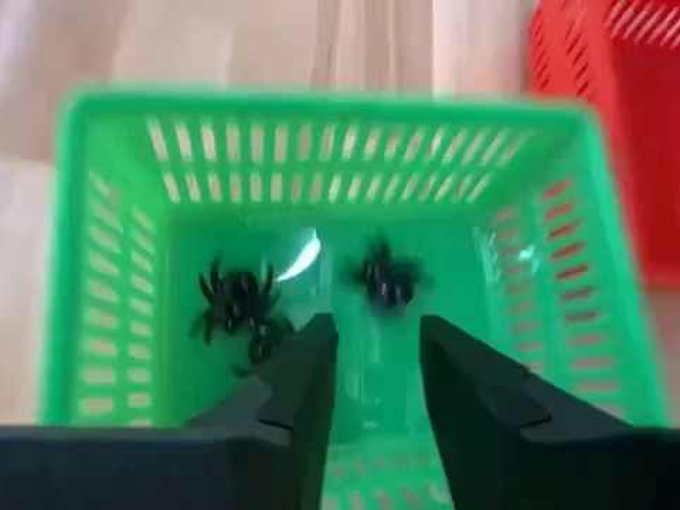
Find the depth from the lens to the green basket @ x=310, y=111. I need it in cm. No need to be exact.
roughly 13 cm
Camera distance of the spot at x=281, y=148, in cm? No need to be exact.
roughly 14 cm
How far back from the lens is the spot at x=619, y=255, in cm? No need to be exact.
roughly 13 cm
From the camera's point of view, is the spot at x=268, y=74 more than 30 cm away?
nope
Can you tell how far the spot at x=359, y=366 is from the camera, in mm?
roughly 161 mm
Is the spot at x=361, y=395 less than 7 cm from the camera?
nope
